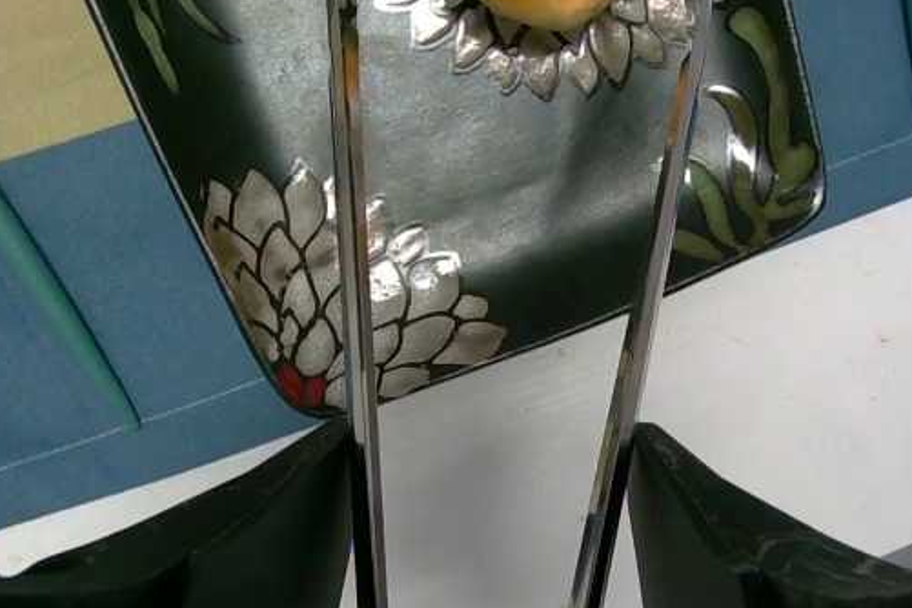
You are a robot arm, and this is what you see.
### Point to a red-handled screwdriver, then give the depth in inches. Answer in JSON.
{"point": null, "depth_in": null}

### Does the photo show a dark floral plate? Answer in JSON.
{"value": true}

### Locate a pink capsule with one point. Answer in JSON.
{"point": null}

